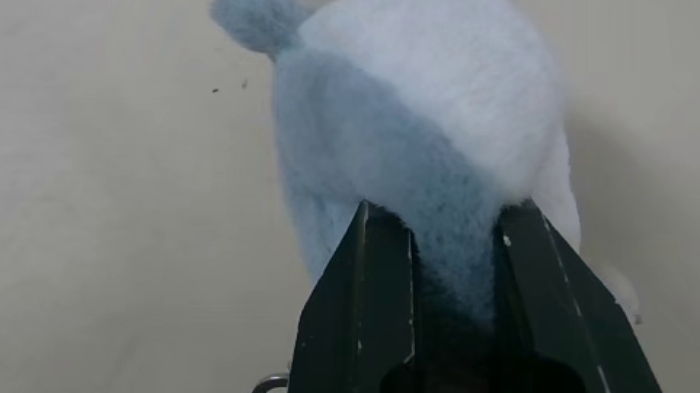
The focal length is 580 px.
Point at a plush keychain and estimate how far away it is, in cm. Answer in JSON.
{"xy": [419, 98], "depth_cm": 7.7}
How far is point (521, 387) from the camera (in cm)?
6.3
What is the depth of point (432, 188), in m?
0.072
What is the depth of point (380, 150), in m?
0.077
